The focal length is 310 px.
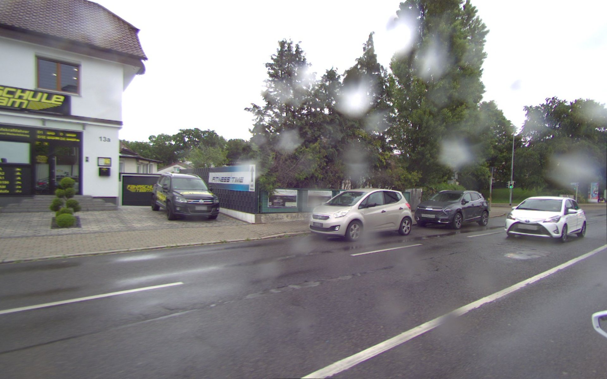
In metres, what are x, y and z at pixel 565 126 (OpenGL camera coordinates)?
(42.39, 10.27, -50.84)

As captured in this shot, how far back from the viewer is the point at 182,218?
1172 cm

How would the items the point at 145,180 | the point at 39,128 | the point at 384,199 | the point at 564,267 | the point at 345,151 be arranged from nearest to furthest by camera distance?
1. the point at 564,267
2. the point at 384,199
3. the point at 39,128
4. the point at 345,151
5. the point at 145,180

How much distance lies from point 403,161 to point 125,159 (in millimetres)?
25965

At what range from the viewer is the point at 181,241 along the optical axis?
27.0 feet

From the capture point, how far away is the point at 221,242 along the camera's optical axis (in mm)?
8475

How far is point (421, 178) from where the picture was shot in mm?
20336

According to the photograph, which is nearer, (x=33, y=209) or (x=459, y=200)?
(x=33, y=209)

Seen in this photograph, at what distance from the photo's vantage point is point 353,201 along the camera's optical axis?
31.8 ft

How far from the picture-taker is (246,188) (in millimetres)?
12333

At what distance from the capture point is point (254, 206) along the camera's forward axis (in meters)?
12.2

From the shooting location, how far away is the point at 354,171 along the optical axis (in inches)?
611

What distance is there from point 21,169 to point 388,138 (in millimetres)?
18965

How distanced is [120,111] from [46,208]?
507 cm

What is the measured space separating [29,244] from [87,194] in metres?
6.42

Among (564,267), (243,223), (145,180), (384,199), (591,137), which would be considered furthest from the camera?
(591,137)

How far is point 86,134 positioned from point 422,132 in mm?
17320

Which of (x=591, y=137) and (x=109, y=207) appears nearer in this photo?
(x=109, y=207)

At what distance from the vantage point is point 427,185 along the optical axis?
63.4 ft

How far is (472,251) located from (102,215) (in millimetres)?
11749

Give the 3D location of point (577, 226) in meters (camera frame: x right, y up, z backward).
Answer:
(10.40, -1.30, -11.93)

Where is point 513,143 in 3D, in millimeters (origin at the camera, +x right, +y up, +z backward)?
(39109, 8790, -58508)

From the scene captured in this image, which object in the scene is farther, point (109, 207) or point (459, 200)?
point (459, 200)
